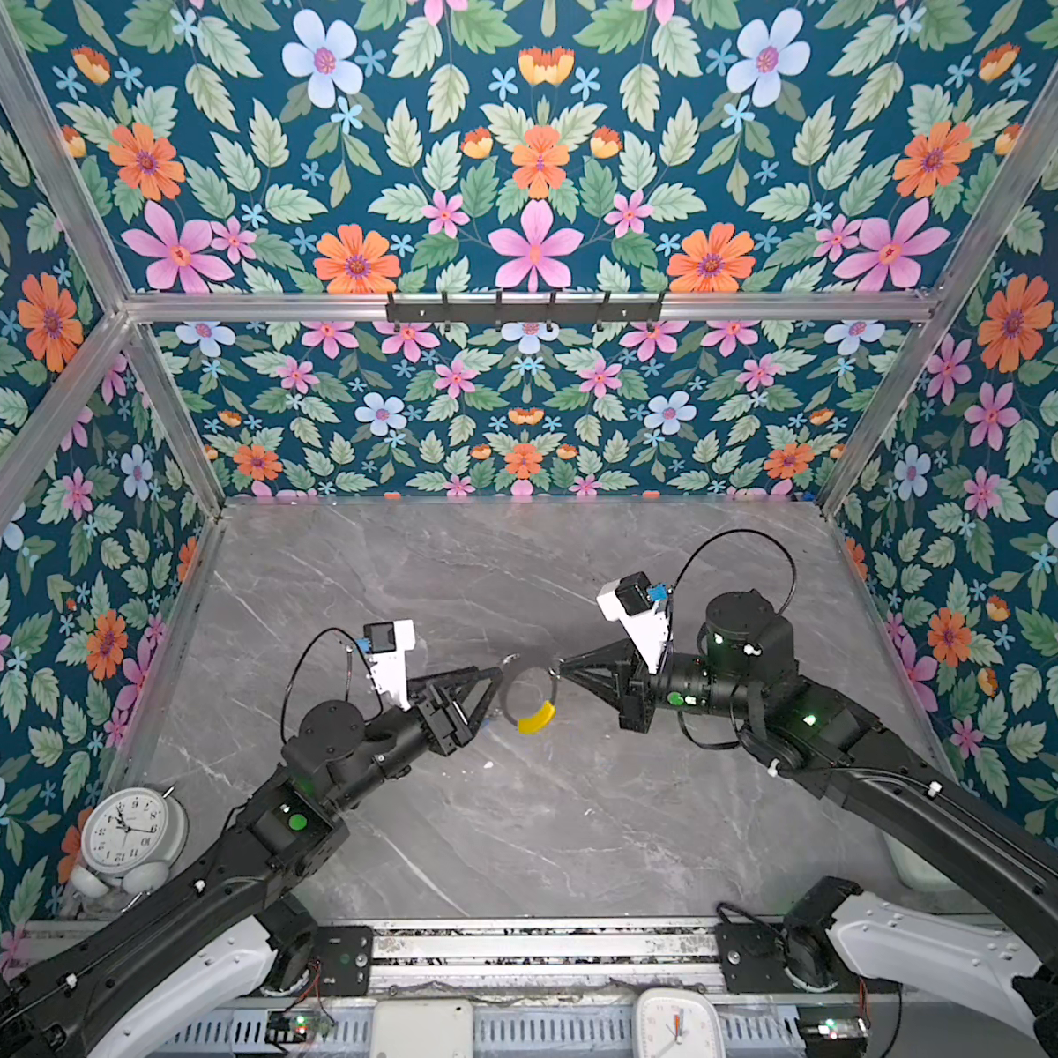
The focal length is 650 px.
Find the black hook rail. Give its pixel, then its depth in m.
(446, 310), 0.940 m
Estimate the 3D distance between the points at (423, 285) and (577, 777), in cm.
73.6
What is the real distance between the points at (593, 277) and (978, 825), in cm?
79.2
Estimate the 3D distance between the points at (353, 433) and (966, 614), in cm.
100.5
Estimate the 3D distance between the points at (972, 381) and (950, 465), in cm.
12.0
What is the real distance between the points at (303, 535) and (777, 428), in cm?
87.5
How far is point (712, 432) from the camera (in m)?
1.157
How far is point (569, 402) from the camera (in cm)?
111.0
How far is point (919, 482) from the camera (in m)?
1.026
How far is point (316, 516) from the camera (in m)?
1.212
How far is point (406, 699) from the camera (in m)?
0.643
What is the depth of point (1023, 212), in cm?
82.9
